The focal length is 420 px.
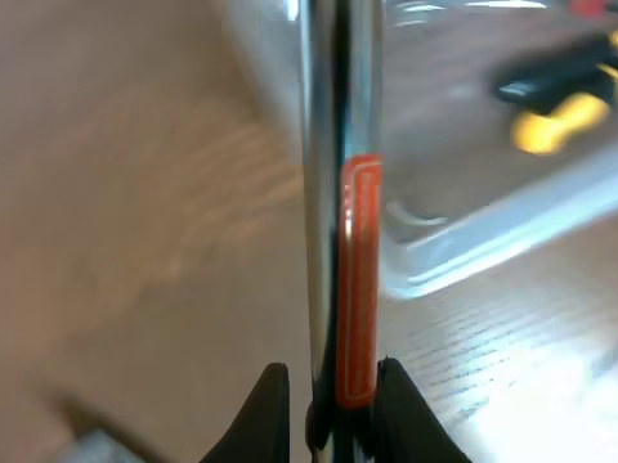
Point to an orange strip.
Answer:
(358, 272)

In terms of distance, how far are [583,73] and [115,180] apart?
1.120 feet

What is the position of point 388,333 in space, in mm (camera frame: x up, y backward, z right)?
(-74, -297, 57)

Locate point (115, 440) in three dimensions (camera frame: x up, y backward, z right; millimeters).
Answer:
(-170, -353, -157)

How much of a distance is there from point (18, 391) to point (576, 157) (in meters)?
0.470

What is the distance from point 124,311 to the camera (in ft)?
1.125

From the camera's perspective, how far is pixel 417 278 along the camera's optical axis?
0.290 meters

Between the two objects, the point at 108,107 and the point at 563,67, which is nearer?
the point at 563,67

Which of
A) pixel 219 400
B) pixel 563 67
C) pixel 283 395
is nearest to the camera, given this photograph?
pixel 283 395

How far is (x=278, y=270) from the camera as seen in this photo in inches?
12.29

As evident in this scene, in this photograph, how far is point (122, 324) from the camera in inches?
13.55

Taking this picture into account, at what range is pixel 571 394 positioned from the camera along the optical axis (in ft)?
0.890

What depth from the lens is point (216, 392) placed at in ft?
1.084

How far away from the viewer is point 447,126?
0.278 metres

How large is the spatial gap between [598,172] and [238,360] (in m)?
0.288

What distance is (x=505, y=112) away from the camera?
26.9 centimetres

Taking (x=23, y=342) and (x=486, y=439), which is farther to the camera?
(x=23, y=342)

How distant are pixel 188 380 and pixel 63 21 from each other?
29.4cm
